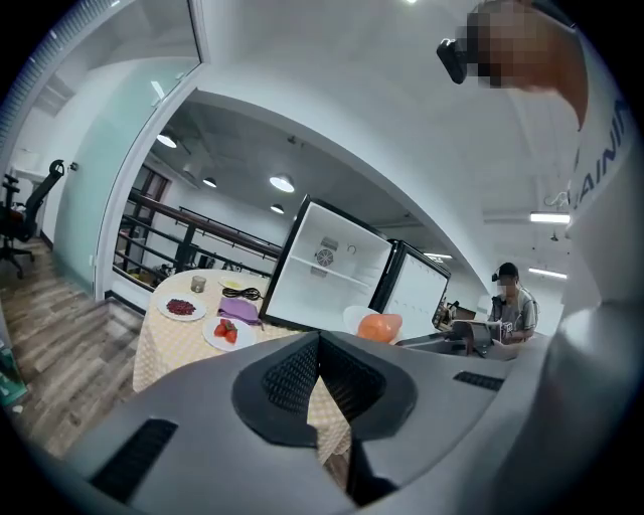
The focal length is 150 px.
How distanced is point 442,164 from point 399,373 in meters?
2.87

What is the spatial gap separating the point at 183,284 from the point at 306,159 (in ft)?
10.55

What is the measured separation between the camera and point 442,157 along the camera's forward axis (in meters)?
1.71

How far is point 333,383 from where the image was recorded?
0.09m

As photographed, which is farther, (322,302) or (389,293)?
(322,302)

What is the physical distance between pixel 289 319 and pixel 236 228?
532.8 cm

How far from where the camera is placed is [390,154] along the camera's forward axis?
1.44m

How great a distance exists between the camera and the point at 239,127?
2.16 meters

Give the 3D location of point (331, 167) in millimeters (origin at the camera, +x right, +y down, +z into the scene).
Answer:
(220, -1896, 2901)

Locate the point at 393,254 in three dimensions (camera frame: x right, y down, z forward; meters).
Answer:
(0.280, -0.011, 0.551)

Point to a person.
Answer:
(509,302)

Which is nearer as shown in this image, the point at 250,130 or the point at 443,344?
the point at 443,344

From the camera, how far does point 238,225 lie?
4.87m

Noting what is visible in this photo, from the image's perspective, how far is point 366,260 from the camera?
2.240 feet

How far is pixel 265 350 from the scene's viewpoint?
7.5 centimetres

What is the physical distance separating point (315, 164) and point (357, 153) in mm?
1943

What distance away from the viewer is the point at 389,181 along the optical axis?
1.47 m
